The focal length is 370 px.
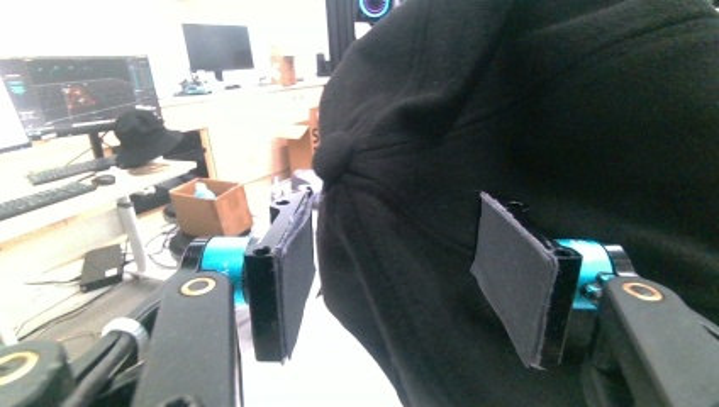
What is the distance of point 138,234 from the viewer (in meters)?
1.805

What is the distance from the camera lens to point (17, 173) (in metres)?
1.690

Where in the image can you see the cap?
(509,128)

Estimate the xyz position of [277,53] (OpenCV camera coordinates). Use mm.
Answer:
(-697, -1285, 3166)

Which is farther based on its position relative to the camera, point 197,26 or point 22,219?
point 197,26

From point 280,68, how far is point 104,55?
70.80 inches

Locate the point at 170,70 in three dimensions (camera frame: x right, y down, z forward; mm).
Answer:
(-1452, -1020, 2827)

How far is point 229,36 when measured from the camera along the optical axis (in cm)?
308.3

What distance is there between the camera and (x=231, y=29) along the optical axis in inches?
121.52

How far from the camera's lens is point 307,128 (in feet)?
10.236

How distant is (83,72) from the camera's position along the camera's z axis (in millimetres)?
1468

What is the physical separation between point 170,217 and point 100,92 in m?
0.592

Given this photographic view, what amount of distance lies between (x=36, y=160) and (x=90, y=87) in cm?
74.6

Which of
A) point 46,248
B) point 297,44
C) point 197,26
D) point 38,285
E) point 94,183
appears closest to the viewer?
point 94,183

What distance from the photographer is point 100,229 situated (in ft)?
5.591

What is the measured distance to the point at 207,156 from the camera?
2.713 meters

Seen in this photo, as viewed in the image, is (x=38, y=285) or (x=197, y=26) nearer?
(x=38, y=285)

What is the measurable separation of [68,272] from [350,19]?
2038 millimetres
